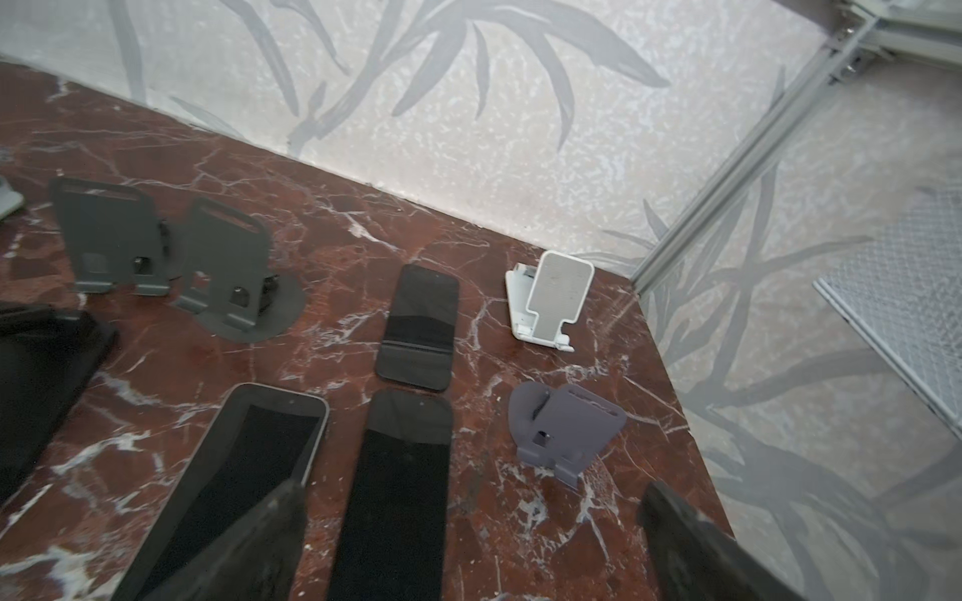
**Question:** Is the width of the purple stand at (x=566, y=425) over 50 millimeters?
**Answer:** yes

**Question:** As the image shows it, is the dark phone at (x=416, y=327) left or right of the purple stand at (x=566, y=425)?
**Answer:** left

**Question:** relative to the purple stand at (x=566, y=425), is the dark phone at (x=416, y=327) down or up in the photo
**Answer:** up

